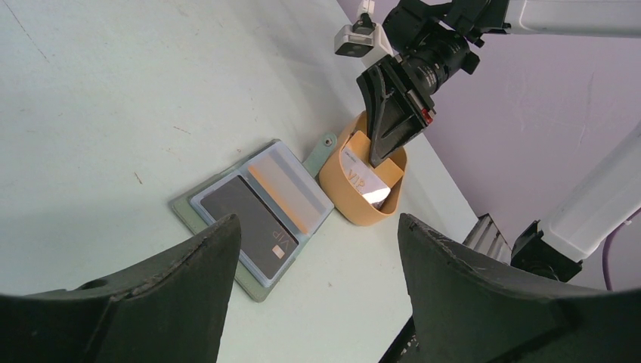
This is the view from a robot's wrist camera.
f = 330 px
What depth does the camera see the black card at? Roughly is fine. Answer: 0.28 m
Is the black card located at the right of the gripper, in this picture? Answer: no
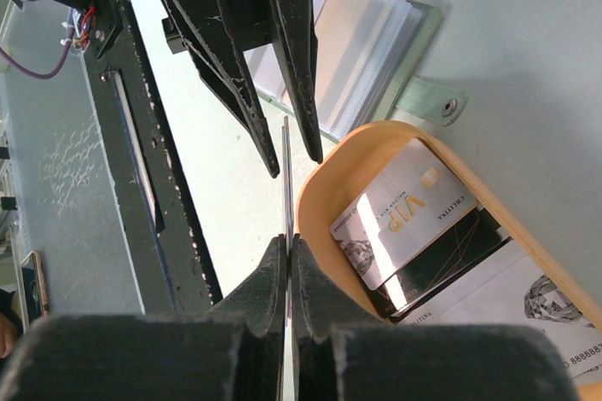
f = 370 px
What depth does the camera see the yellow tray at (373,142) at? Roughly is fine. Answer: 0.23 m
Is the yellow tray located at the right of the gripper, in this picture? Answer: yes
